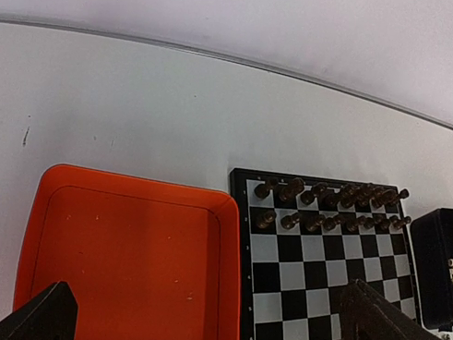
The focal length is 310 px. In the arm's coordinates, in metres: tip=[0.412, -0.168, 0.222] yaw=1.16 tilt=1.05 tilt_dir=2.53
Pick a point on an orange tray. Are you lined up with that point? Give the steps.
Orange tray: pixel (145, 250)
Spot straight below the gripper: (132, 316)
Error right in the image ~ 0.008 m
Error up in the image ~ 0.067 m
Image right, in the arm's axes = (cos(yaw), sin(yaw)) = (cos(1.16), sin(1.16)) = (0.399, 0.917)
Image up, in the arm's axes = (-sin(yaw), cos(yaw)) = (-0.917, 0.399)
Move = error right * image right + error up * image up = 0.008 * (0.399, 0.917) + 0.067 * (-0.917, 0.399) = (-0.058, 0.034) m
Target = tip + move = (0.412, -0.168) + (-0.058, 0.034) = (0.354, -0.134) m
Length of the move = sqrt((-0.058)**2 + 0.034**2) = 0.067 m
Lined up (within 0.02 m)? 0.067 >= 0.02, so no
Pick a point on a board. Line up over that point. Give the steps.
Board: pixel (296, 271)
Spot straight below the gripper: (132, 316)
Error right in the image ~ 0.171 m
Error up in the image ~ 0.050 m
Image right, in the arm's axes = (cos(yaw), sin(yaw)) = (cos(1.16), sin(1.16)) = (0.399, 0.917)
Image up, in the arm's axes = (-sin(yaw), cos(yaw)) = (-0.917, 0.399)
Move = error right * image right + error up * image up = 0.171 * (0.399, 0.917) + 0.050 * (-0.917, 0.399) = (0.022, 0.177) m
Target = tip + move = (0.412, -0.168) + (0.022, 0.177) = (0.434, 0.009) m
Length of the move = sqrt(0.022**2 + 0.177**2) = 0.178 m
Lined up before moving (within 0.02 m)? 0.178 >= 0.02, so no
